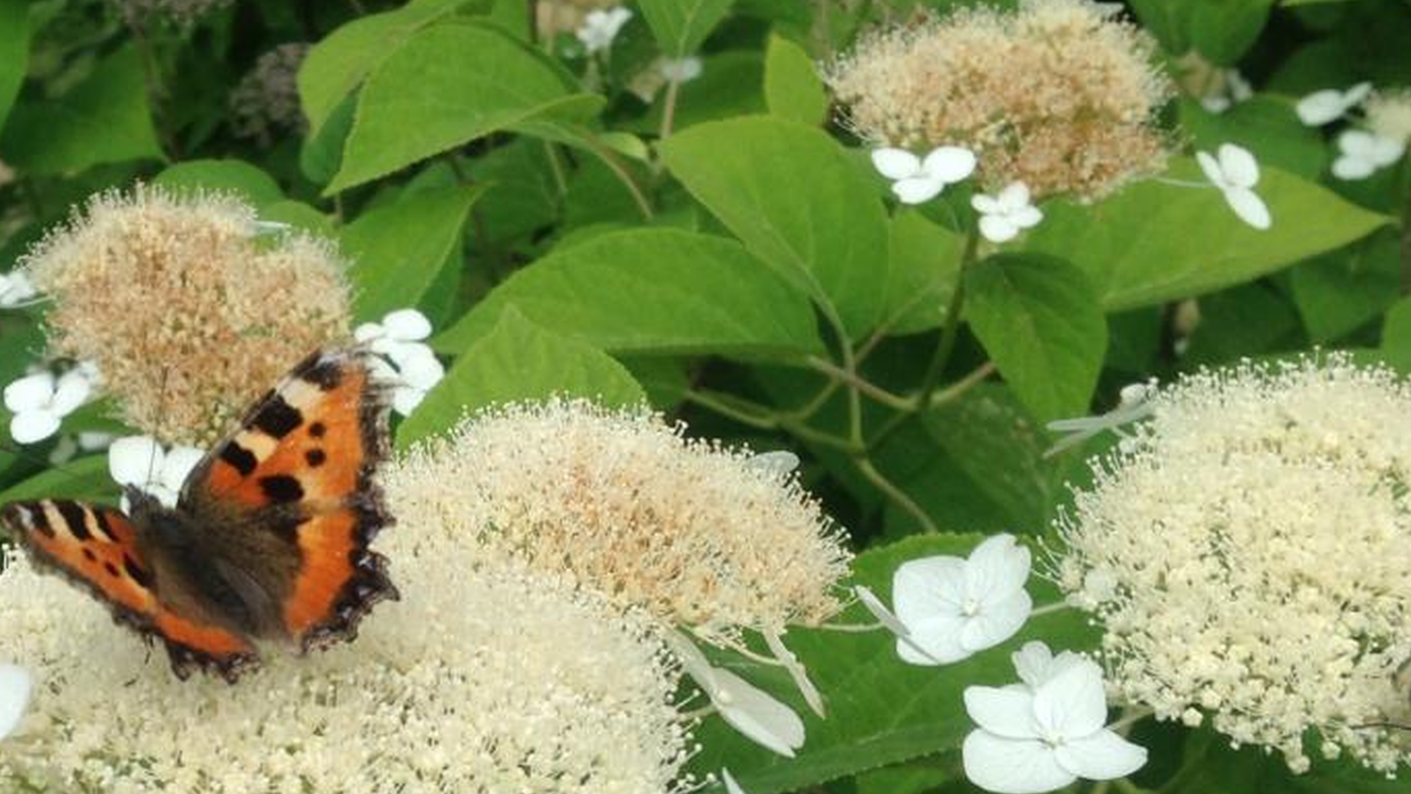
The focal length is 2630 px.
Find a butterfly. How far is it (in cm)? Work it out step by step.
Position in the image: (244, 528)
Endpoints: (104, 598), (389, 449)
Size in pixels = √((389 - 104)² + (598 - 449)²) = 322 px
Physical size ≈ 3.8 cm
Depth = focal length · physical size / size in pixels = 2630 · 3.8 / 322 = 31.0 cm
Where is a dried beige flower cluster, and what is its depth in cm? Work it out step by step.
Position in the image: (633, 513)
Endpoints: (405, 455), (848, 571)
Size in pixels = √((848 - 405)² + (571 - 455)²) = 458 px
Physical size ≈ 5.9 cm
Depth = focal length · physical size / size in pixels = 2630 · 5.9 / 458 = 33.9 cm
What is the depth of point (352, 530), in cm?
31.2
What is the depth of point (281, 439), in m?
0.323
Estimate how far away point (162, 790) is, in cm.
29.6
